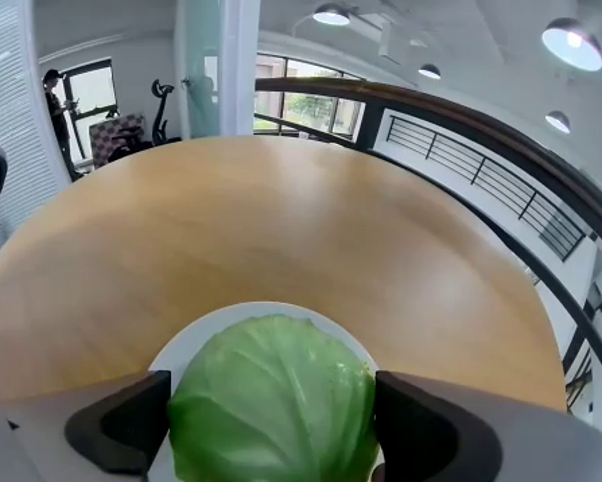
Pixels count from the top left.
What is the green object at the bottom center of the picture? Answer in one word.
Cabbage

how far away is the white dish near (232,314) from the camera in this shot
141 millimeters

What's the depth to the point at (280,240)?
228 millimeters

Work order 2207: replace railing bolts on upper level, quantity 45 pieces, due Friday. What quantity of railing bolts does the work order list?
45 pieces

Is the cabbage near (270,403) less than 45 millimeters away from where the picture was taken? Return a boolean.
false

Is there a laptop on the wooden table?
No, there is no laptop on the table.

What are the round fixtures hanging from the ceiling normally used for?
They are used to light the room.

